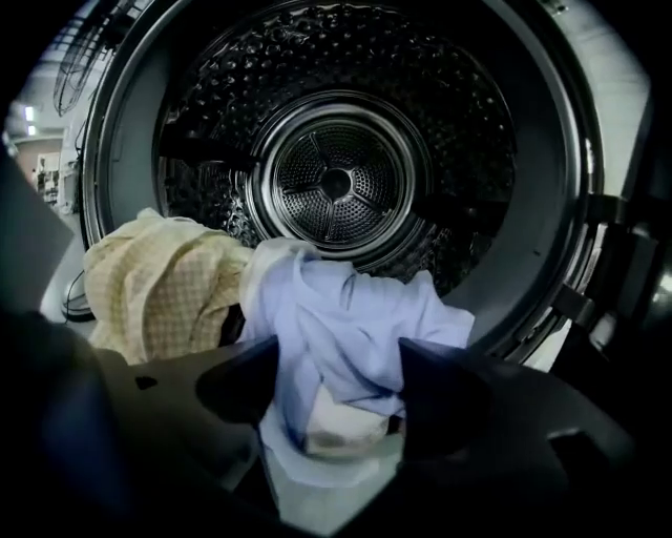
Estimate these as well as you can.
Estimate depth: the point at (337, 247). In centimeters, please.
That's 52.8 centimeters.
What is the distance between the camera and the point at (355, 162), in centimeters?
About 45.1 centimeters from the camera.
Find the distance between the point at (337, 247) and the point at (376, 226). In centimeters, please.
It's about 14.5 centimeters.
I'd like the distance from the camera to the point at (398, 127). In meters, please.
About 0.369 meters from the camera.
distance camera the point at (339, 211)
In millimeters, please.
It's 503 millimeters away.
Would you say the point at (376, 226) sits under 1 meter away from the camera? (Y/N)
Y
